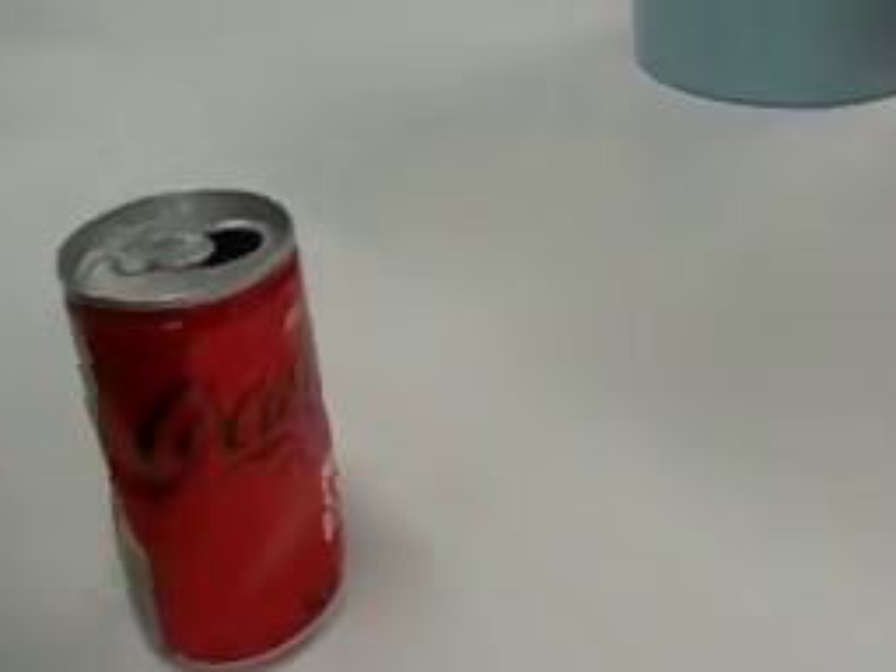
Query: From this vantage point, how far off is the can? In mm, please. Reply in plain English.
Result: That's 294 mm.
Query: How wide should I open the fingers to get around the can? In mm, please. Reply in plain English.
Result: roughly 50 mm
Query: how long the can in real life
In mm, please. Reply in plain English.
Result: Maybe 112 mm.
